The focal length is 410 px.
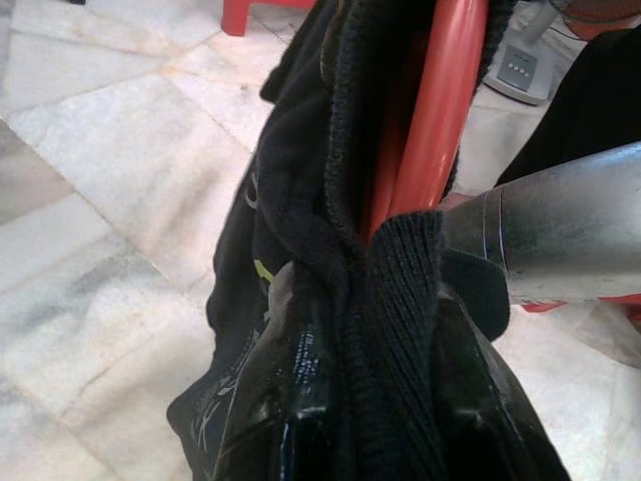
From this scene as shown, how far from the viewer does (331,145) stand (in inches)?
3.14

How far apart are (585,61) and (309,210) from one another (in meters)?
0.730

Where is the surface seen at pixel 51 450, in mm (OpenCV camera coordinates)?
(-426, 326, 638)

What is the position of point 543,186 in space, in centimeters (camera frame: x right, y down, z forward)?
(16.1, -4.1, 29.4)

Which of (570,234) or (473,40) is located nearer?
(473,40)

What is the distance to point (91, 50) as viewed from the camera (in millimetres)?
938

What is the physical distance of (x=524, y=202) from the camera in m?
0.299

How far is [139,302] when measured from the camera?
2.449ft

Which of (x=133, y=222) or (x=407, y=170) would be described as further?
(x=133, y=222)

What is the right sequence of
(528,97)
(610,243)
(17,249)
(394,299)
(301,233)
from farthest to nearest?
(528,97), (17,249), (610,243), (301,233), (394,299)

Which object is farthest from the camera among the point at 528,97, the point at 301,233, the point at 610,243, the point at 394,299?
the point at 528,97

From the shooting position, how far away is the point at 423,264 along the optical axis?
2.48 inches

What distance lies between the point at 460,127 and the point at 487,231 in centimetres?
27.6

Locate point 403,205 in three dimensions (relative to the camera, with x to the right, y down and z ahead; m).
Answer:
(0.014, -0.006, 0.070)

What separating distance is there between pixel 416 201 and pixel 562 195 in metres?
0.261

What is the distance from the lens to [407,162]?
0.068 meters

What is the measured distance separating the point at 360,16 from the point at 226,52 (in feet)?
3.491

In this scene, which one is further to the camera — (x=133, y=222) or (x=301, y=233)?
(x=133, y=222)

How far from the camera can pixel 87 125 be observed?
2.846 ft

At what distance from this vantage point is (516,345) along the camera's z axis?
883 millimetres

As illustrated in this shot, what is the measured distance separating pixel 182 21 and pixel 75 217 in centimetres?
57.6

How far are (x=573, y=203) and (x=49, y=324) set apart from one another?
0.794 meters

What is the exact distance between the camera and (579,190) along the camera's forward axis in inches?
10.71
